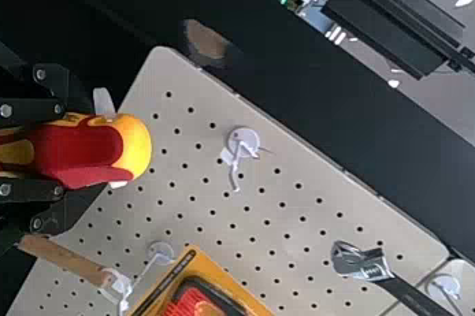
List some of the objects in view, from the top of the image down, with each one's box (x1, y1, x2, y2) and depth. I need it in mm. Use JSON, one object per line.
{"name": "white pegboard", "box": [10, 48, 448, 316], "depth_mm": 349}
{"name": "white pegboard hook", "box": [222, 127, 261, 192], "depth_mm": 319}
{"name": "wooden handle tool", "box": [18, 235, 115, 289], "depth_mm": 280}
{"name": "white pegboard hook", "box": [99, 241, 175, 316], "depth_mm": 374}
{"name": "white pegboard hook", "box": [426, 274, 463, 316], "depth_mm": 333}

